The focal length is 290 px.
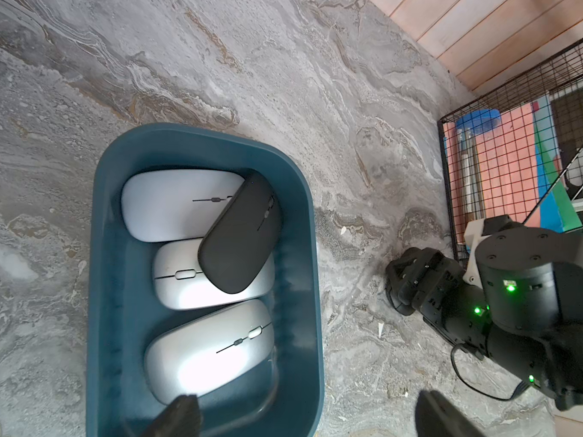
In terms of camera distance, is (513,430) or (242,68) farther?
(513,430)

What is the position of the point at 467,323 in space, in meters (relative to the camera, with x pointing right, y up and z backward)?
(0.175, -0.098, -0.270)

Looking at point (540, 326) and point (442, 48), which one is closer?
point (540, 326)

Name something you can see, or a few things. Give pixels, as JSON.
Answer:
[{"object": "box", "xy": [107, 288]}]

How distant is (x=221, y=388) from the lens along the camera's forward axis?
25.8cm

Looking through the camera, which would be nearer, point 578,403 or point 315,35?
point 578,403

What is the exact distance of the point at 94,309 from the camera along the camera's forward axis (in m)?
0.174

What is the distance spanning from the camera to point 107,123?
10.23 inches

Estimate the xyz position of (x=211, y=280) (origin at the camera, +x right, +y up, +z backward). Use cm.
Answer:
(-6.1, -4.5, -22.3)

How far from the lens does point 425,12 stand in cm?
52.2

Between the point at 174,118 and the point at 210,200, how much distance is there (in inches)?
3.51

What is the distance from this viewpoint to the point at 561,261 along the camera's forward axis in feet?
0.568

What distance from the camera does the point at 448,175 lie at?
0.499m

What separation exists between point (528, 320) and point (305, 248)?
0.586 ft

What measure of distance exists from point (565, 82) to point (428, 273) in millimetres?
385

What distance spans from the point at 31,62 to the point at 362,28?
412 millimetres

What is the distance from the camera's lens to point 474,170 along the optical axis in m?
0.488

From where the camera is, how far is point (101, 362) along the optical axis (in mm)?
178
